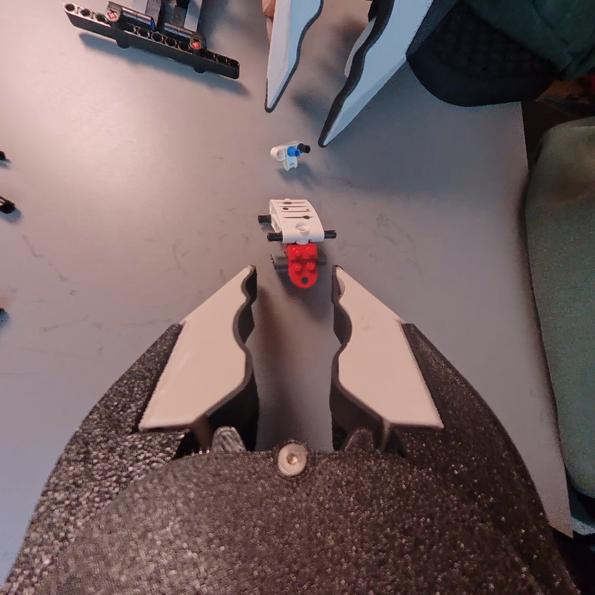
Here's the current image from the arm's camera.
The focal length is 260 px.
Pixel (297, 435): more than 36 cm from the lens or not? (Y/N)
N

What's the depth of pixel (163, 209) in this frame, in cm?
15.6 cm

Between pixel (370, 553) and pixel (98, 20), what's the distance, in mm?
278 mm

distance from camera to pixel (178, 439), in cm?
5.9 cm

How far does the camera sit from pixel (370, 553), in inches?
1.6 in

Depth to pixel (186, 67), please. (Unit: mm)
180 mm

